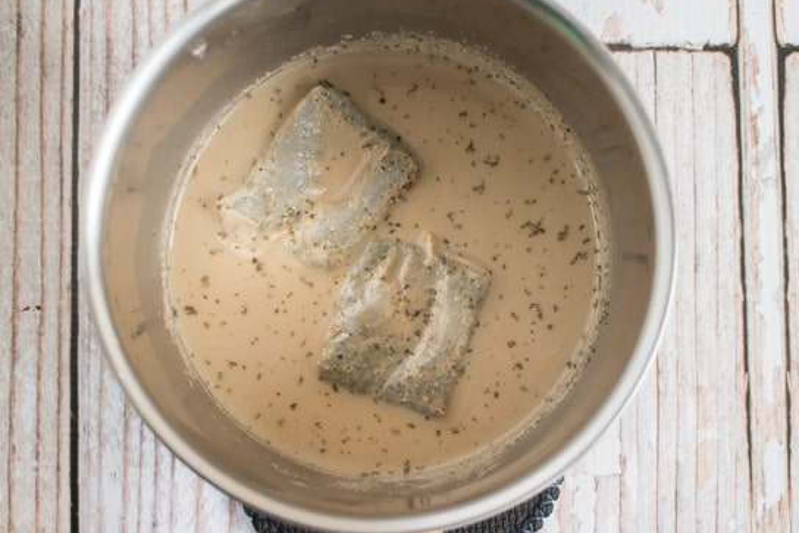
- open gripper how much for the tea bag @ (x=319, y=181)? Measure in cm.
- 4.9 cm.
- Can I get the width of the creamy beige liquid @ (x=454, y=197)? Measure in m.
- 0.158 m.
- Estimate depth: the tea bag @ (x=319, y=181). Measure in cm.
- 53.4 cm.
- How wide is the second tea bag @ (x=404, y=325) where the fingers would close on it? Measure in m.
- 0.051 m.
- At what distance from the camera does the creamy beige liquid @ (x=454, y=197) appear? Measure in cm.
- 53.3 cm.
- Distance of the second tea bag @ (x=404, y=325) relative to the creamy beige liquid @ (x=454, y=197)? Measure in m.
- 0.050 m.
